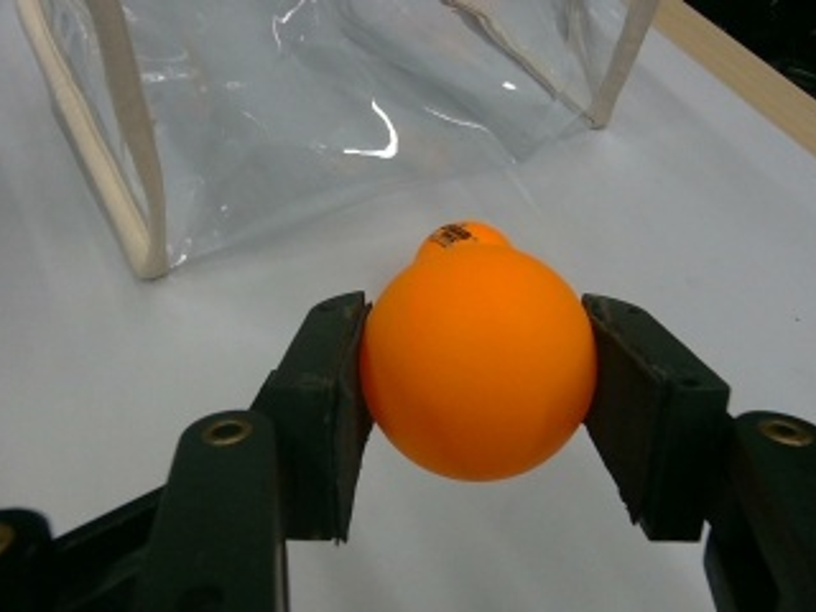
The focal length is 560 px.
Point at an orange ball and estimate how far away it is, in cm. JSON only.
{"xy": [478, 358], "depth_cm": 7.0}
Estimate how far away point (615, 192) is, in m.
0.272
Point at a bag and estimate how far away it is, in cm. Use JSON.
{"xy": [253, 110], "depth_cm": 26.1}
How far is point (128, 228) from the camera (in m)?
0.209
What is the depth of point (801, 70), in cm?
161.0
